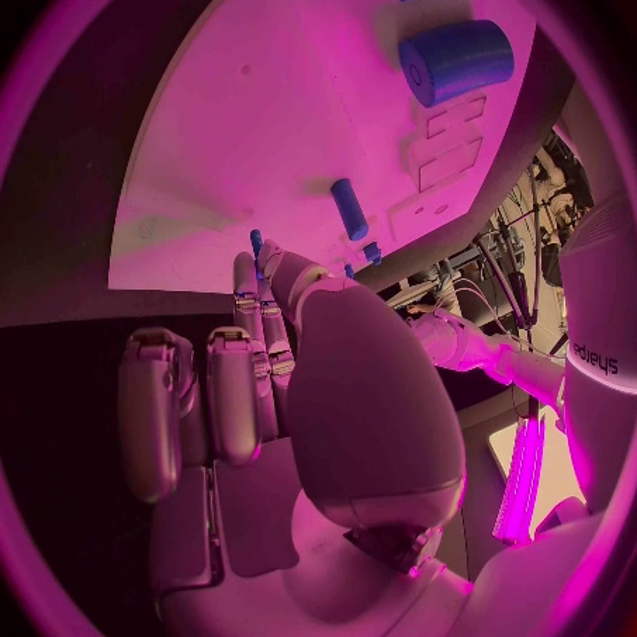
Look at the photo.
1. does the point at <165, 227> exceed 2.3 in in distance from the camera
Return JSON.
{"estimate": true}
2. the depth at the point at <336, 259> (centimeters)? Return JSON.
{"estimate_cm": 29.4}
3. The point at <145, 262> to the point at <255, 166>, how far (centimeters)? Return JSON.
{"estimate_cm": 12.5}
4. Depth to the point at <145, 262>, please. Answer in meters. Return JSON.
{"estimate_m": 0.127}
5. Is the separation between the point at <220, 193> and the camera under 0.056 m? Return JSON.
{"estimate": false}
